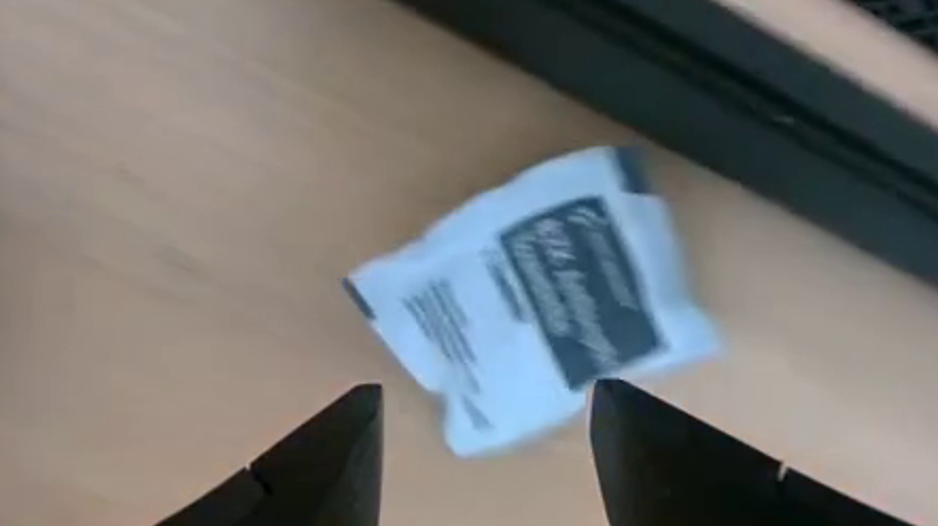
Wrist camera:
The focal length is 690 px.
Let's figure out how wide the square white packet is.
around 2.1 in
